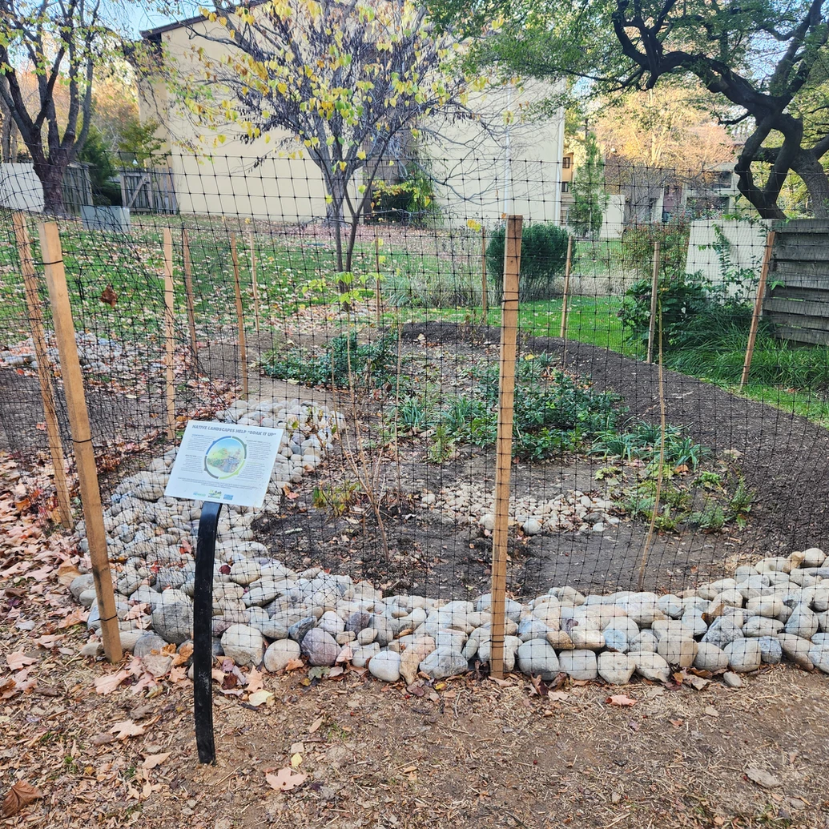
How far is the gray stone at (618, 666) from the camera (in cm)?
293.0
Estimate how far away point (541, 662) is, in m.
2.959
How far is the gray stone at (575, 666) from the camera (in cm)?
295.1
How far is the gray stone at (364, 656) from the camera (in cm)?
301.2
